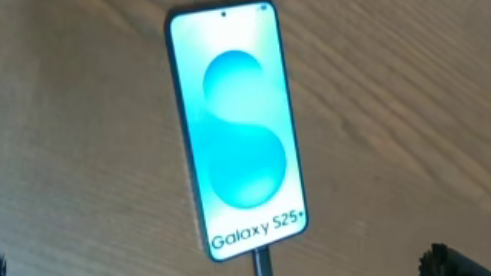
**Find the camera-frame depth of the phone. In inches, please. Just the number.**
12.0

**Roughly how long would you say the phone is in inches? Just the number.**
6.2

